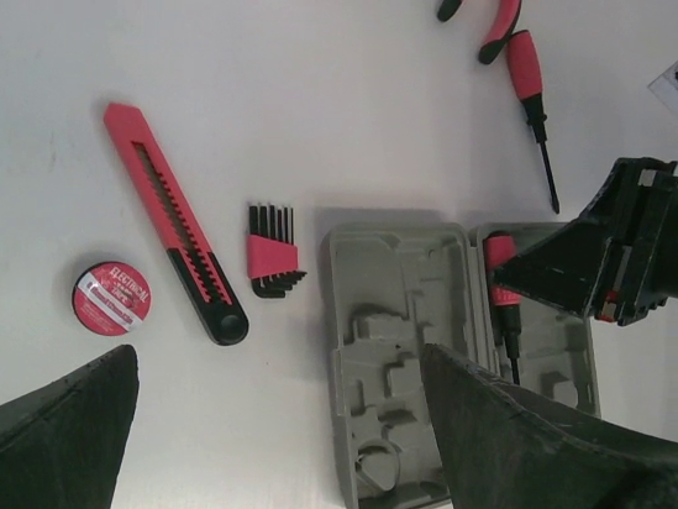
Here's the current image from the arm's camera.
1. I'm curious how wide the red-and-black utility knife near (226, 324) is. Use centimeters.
about 2.5 centimeters
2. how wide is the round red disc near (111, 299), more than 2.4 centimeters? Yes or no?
yes
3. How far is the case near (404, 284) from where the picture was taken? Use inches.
about 14.1 inches
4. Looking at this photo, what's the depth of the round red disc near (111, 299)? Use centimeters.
about 27.3 centimeters
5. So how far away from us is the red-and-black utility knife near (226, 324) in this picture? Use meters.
about 0.293 meters
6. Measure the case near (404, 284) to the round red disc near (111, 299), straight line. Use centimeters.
about 20.7 centimeters
